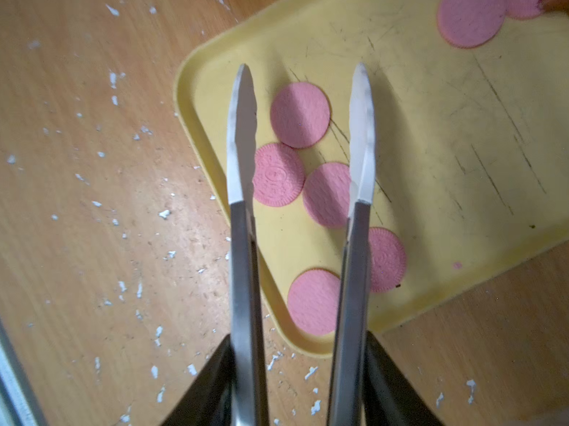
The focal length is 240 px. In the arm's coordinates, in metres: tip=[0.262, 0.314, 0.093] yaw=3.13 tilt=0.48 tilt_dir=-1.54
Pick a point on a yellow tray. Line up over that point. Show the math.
Yellow tray: pixel (468, 142)
Spot straight below the gripper: (296, 285)
Gap right in the image ≈ 0.120 m
Gap up in the image ≈ 0.095 m
Image right, in the arm's axes = (cos(yaw), sin(yaw)) = (cos(3.13), sin(3.13)) = (-1.000, 0.012)
Image up, in the arm's axes = (-sin(yaw), cos(yaw)) = (-0.012, -1.000)
Move = gap right * image right + gap up * image up = 0.120 * (-1.000, 0.012) + 0.095 * (-0.012, -1.000) = (-0.121, -0.094) m
Goal = tip + move = (0.262, 0.314) + (-0.121, -0.094) = (0.141, 0.220) m
Distance to move = sqrt((-0.121)^2 + (-0.094)^2) = 0.153 m
Lined up before moving (within 0.02 m)? 0.153 >= 0.02, so no
